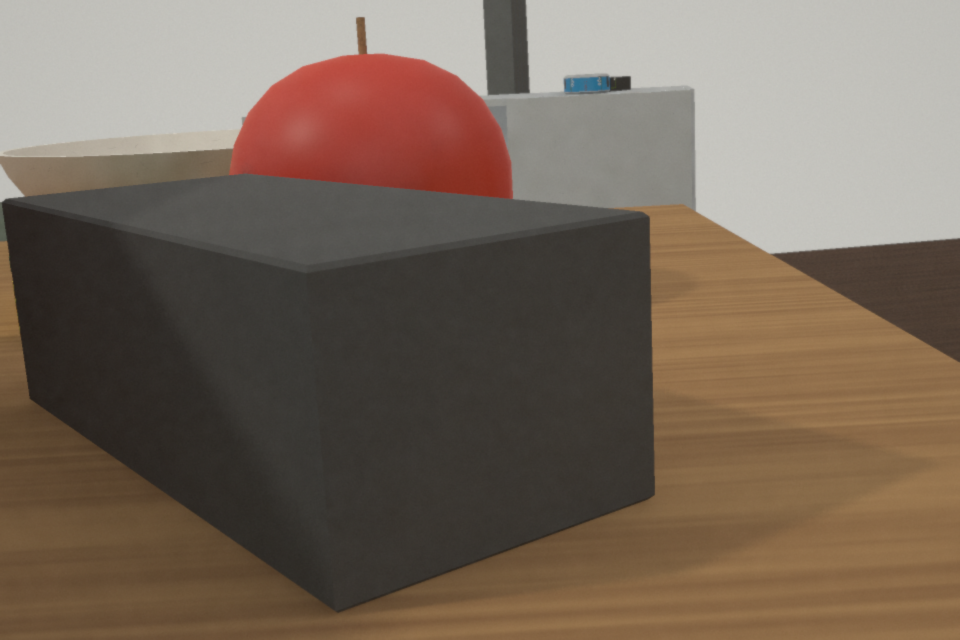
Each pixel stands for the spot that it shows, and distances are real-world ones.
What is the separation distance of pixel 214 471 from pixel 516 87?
304.3 cm

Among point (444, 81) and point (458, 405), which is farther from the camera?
point (444, 81)

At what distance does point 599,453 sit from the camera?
174mm

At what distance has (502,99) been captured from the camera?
6.793ft

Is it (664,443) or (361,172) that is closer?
(664,443)

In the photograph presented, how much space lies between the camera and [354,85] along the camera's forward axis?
0.295m

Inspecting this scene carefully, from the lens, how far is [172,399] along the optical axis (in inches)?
7.25

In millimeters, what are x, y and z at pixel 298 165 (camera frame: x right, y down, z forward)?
(-47, -40, 291)

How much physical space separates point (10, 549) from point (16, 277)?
0.299 ft

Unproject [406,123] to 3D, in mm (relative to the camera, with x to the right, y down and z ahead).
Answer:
(-19, -51, 292)

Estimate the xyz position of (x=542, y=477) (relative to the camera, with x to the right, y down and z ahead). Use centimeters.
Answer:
(0.9, 2.3, 16.7)

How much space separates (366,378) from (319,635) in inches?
1.30

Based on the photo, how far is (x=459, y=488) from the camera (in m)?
0.158

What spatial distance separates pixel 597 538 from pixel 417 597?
31mm

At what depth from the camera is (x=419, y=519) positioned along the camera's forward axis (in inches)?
6.09

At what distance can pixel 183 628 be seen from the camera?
5.82 inches

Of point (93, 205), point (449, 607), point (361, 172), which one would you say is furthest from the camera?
point (361, 172)

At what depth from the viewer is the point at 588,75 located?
2.069 m

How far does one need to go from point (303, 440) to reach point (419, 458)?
1.6 centimetres

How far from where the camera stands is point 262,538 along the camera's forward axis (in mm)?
164

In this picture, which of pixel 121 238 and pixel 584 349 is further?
pixel 121 238

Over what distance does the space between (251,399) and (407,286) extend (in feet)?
0.096

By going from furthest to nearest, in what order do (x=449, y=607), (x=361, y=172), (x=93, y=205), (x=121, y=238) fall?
(x=361, y=172) → (x=93, y=205) → (x=121, y=238) → (x=449, y=607)
